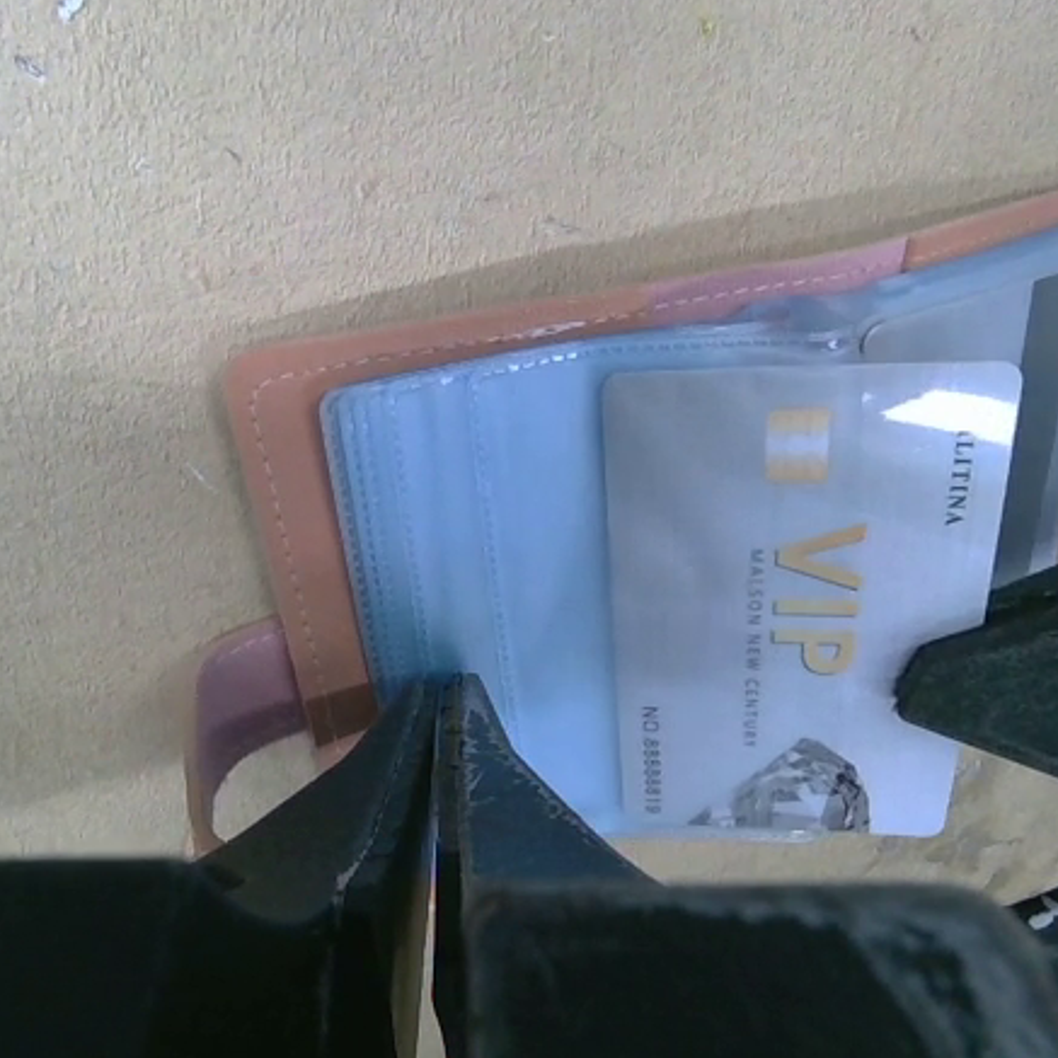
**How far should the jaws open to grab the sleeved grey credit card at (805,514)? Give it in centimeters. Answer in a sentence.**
Measured across, the sleeved grey credit card at (805,514) comes to 5.4 cm.

